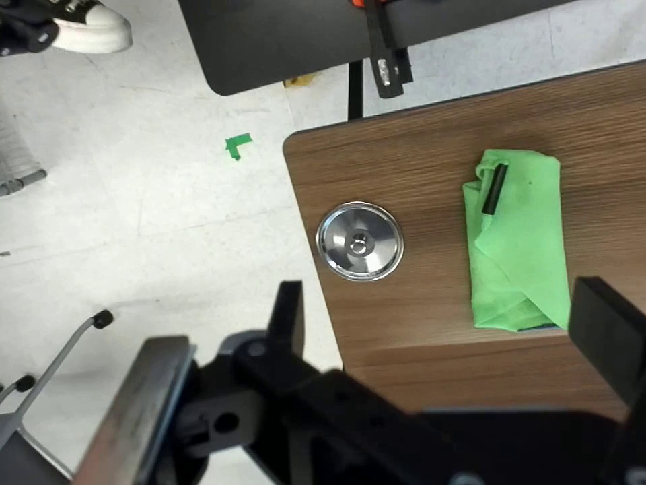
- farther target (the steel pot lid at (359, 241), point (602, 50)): Point (602, 50)
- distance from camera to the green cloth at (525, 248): 50.8 cm
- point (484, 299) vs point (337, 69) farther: Point (337, 69)
